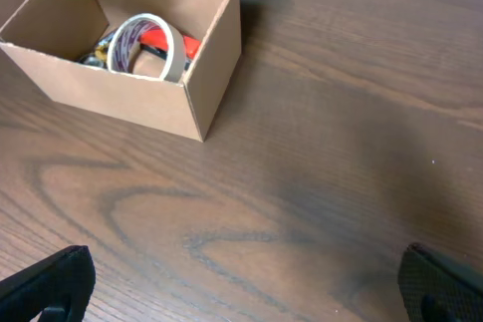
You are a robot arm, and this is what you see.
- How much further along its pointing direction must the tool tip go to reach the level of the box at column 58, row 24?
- That'd be 0.297 meters.
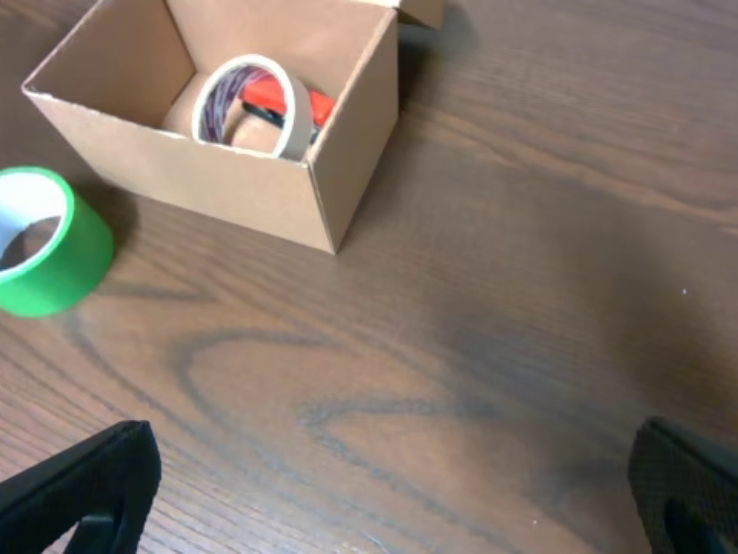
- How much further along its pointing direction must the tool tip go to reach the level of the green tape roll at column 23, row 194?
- That'd be 0.262 meters.
